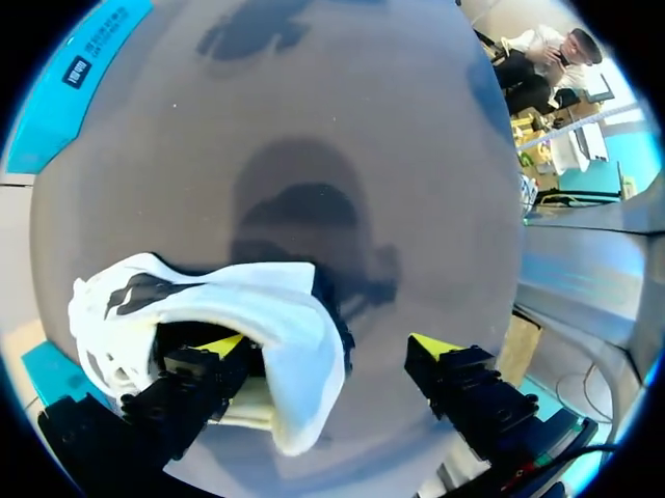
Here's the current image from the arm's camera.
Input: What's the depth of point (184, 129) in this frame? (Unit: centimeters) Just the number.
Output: 15
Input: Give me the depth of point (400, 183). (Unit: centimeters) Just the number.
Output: 17
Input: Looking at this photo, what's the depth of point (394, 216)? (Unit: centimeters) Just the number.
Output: 18
